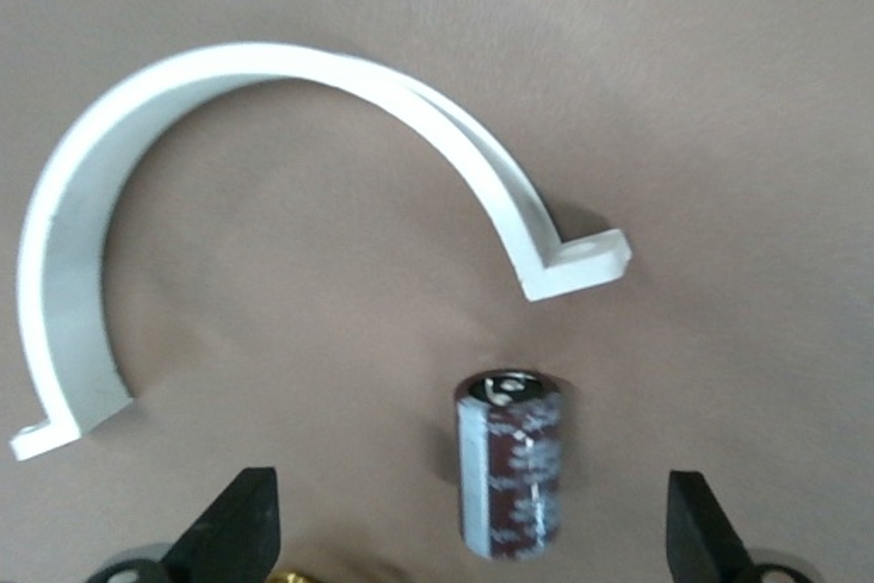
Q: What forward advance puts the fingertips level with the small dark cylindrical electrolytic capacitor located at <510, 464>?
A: Approx. 15 millimeters.
